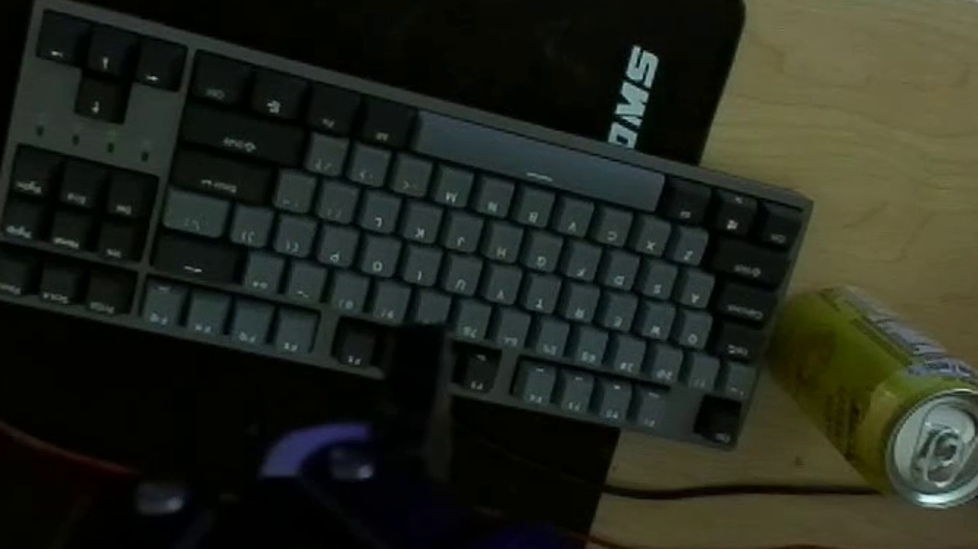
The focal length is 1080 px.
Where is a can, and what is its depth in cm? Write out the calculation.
Position in the image: (877, 375)
Edge pixels: (844, 457), (927, 337)
Span in the image = √((927 − 844)² + (457 − 337)²) = 146 px
Actual span ≈ 6.4 cm
Depth = focal length × actual span ÷ span in the image = 1080 × 6.4 ÷ 146 = 47.3 cm
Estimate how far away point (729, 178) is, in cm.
51.6
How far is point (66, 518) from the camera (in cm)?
52.3
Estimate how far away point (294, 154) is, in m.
0.470
